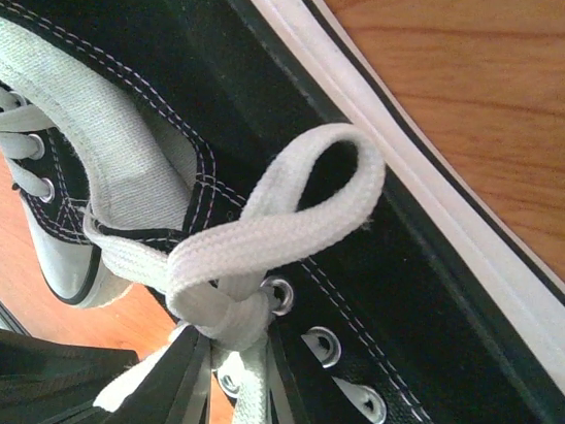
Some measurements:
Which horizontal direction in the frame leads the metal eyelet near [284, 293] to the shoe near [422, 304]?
right
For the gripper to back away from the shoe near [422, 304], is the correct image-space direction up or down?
down
